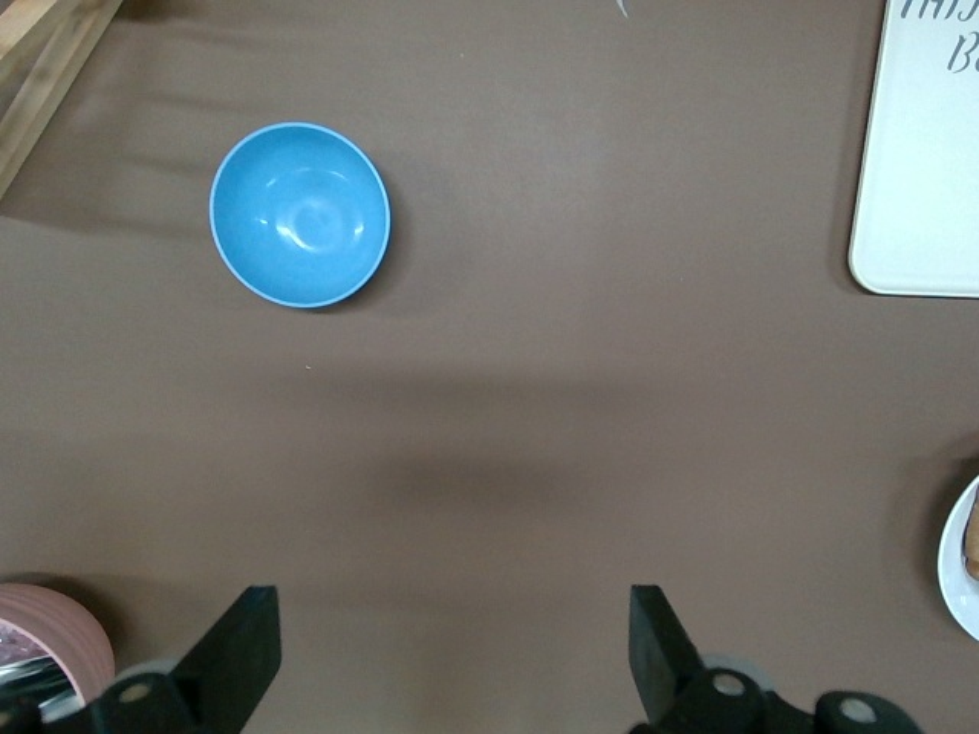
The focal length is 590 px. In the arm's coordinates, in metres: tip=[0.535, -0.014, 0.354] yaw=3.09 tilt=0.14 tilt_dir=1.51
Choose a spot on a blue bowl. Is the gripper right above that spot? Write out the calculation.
Blue bowl: at (300, 210)
Spot straight below the gripper: (483, 353)
Offset right in the image ≈ -0.146 m
Offset up in the image ≈ 0.123 m
Image right, in the arm's axes = (cos(yaw), sin(yaw)) = (cos(3.09), sin(3.09)) = (-0.999, 0.052)
Image up, in the arm's axes = (-sin(yaw), cos(yaw)) = (-0.052, -0.999)
Move = offset right × image right + offset up × image up = -0.146 × (-0.999, 0.052) + 0.123 × (-0.052, -0.999) = (0.139, -0.130) m
Goal = tip + move = (0.535, -0.014) + (0.139, -0.130) = (0.674, -0.144) m
Distance to move = √(0.139² + (-0.130)²) = 0.190 m
Lined up (within 0.02 m)? 0.190 ≥ 0.02, so no
